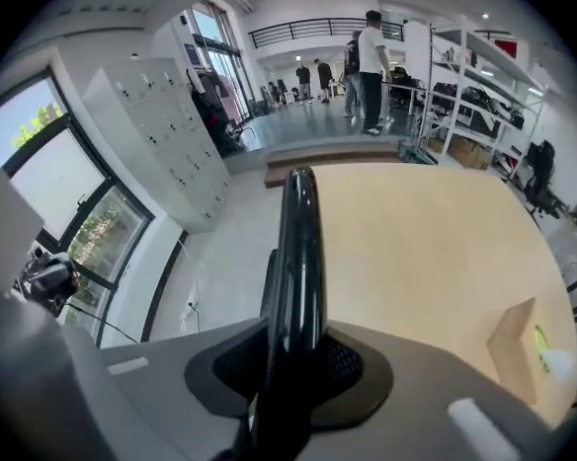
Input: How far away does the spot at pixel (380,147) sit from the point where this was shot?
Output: Around 1.653 metres.
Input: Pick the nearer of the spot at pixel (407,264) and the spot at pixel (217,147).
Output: The spot at pixel (407,264).
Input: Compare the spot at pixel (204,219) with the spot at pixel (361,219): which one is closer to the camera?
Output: The spot at pixel (361,219).
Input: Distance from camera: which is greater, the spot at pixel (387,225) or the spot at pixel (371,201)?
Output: The spot at pixel (371,201).
